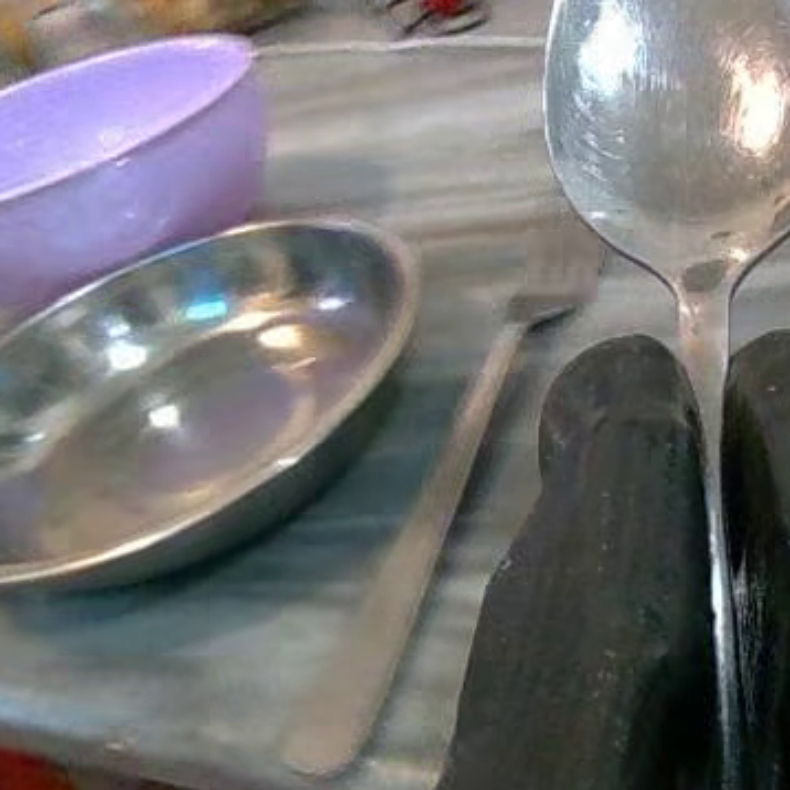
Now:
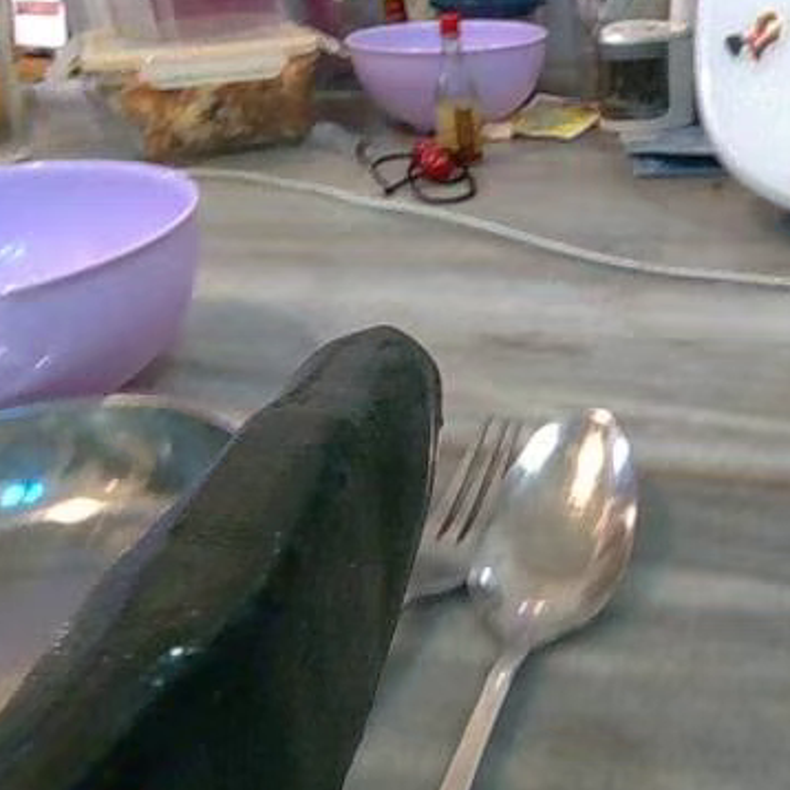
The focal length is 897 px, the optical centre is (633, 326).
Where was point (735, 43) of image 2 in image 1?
out of view
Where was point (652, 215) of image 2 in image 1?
out of view
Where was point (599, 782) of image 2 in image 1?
hidden
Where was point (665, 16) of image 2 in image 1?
out of view
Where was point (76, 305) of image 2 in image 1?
[184, 158]
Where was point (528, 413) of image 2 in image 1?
hidden
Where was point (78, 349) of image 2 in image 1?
[195, 198]
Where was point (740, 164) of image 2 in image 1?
out of view
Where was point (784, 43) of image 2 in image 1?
out of view
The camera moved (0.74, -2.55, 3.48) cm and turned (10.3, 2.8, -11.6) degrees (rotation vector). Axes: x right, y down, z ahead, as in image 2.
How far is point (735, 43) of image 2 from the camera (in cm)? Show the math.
Match in image 1: out of view, so can't triangulate
Depth ≈ 43.6 cm
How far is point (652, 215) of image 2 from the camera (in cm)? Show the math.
Match in image 1: out of view, so can't triangulate
Depth ≈ 46.0 cm
